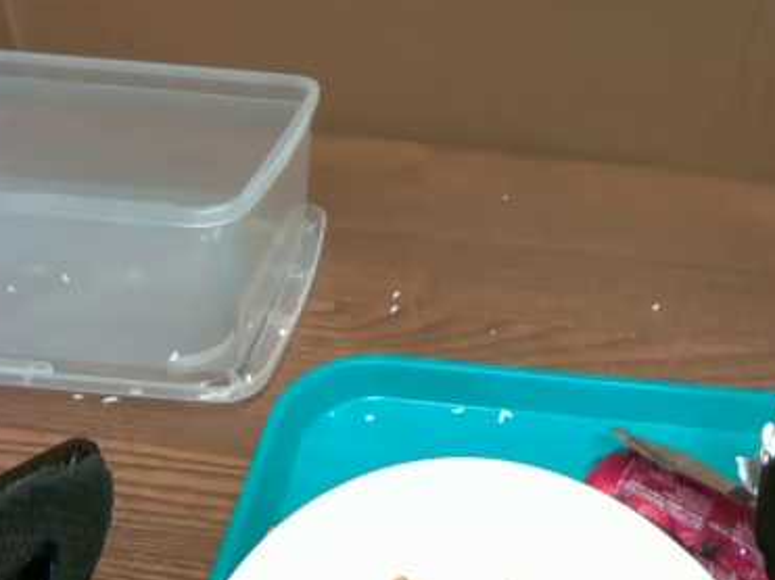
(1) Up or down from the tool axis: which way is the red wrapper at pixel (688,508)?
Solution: The gripper should go down.
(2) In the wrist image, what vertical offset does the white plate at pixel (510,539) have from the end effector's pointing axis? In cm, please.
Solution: That's 14.6 cm down, gripper frame.
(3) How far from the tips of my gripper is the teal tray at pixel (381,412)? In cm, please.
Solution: It's 24.1 cm.
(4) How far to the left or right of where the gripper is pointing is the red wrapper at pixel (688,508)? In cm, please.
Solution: Maybe 10.3 cm to the right.
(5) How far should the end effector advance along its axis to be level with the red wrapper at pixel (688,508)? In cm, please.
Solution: It's 12.9 cm.
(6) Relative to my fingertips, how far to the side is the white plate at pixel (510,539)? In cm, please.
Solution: Estimate: 2.9 cm to the right.
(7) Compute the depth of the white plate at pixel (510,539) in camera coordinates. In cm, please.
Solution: The depth is 26.0 cm.
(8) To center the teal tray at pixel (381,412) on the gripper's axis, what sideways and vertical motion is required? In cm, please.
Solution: Shift 2.6 cm to the left and 14.8 cm down.
